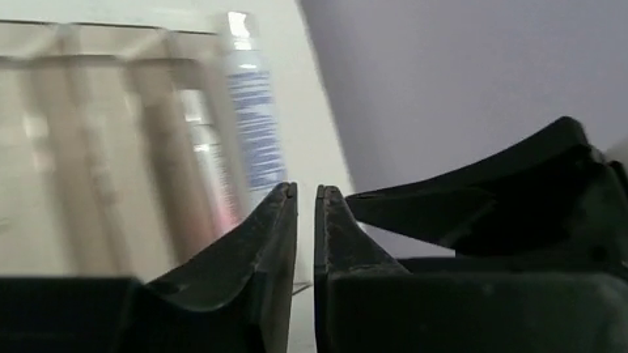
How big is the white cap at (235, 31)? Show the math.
Physical span ≈ 3.3 cm
Edge pixels: (216, 32), (257, 30)
Span in the image = √((257 − 216)² + (32 − 30)²) = 41 px
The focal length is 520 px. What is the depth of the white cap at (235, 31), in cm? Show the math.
Distance from the camera = focal length × physical span / span in the image = 520 × 3.3 / 41 = 41.9 cm
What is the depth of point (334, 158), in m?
0.615
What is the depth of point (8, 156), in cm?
33.2
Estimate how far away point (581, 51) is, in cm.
51.8
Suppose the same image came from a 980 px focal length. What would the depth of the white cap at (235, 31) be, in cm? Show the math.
Distance from the camera = focal length × physical span / span in the image = 980 × 3.3 / 41 = 78.9 cm
